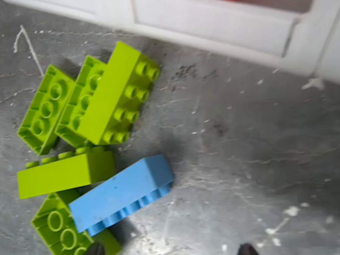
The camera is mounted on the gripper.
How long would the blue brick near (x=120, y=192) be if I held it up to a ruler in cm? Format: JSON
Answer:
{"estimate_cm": 7}
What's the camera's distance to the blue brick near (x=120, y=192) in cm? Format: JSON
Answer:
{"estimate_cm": 16}
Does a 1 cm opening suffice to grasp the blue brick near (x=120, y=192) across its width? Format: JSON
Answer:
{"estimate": false}
